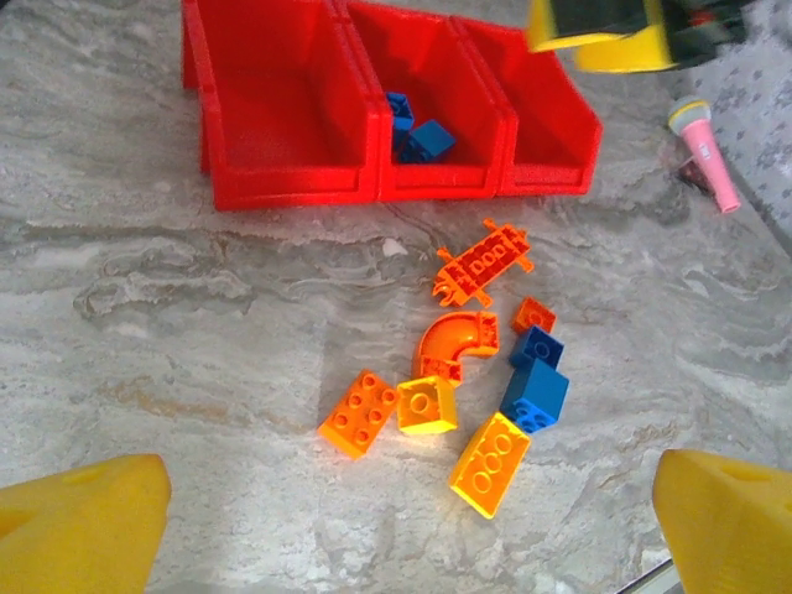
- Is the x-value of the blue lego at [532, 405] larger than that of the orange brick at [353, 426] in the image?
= yes
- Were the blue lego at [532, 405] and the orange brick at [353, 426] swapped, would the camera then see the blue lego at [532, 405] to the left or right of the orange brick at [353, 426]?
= left
